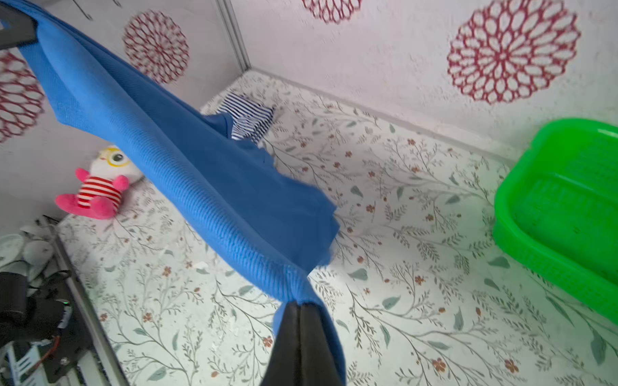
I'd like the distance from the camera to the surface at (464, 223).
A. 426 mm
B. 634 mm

A

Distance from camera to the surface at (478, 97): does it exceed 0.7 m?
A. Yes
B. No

B

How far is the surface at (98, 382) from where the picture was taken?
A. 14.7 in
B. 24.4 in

A

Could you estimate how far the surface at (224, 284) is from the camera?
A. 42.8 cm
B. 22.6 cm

A

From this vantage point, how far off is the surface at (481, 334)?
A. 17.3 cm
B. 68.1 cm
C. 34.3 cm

C

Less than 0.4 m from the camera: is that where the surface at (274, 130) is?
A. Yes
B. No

B

